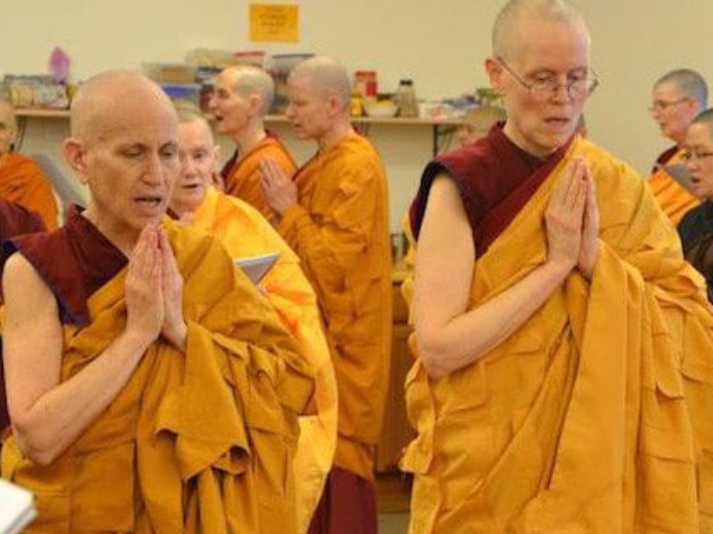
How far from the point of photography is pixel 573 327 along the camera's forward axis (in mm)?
2213

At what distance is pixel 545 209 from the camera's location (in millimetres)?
2194

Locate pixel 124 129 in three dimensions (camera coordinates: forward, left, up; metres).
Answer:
(1.97, 0.34, 0.20)

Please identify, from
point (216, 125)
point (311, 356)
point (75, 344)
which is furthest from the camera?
point (216, 125)

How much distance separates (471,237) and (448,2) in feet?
14.4

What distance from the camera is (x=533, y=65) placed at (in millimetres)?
2178

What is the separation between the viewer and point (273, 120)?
6096 mm

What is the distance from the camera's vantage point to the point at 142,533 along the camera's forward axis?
6.61ft

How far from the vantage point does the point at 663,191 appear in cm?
485

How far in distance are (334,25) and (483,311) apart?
425cm

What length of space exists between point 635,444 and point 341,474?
233cm

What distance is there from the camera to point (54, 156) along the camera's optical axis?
19.1 ft

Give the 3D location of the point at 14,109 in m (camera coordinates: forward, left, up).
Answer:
(5.47, 1.38, 0.64)

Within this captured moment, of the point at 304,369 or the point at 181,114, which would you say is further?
the point at 181,114

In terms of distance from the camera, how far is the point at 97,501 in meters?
1.97

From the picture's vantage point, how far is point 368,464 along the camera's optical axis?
15.0 feet

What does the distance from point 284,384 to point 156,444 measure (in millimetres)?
247

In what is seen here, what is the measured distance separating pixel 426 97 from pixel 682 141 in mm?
1507

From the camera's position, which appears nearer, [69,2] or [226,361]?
[226,361]

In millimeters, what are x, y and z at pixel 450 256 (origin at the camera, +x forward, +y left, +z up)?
(2177, -148, 17)

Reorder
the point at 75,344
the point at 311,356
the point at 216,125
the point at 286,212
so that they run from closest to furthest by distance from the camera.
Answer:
the point at 75,344, the point at 311,356, the point at 286,212, the point at 216,125

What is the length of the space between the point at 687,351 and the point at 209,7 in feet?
13.3

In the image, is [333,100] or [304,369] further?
[333,100]
